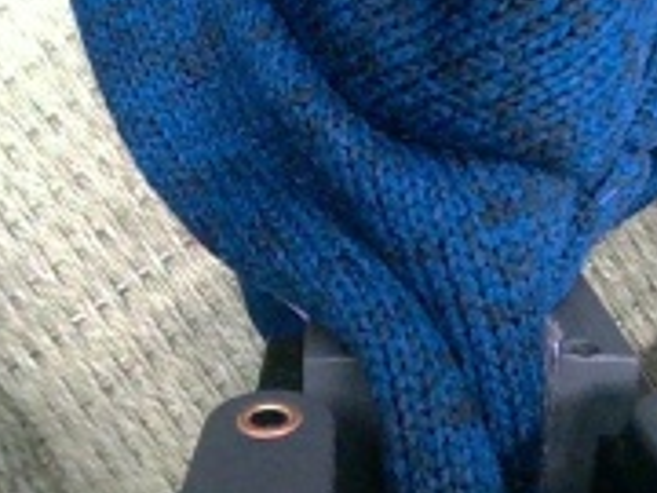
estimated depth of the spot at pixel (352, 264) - 3.3 in.
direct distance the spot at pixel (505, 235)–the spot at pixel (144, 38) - 1.7 in.
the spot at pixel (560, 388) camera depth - 3.1 in.
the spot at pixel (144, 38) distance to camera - 3.4 in.
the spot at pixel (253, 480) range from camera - 2.6 in.
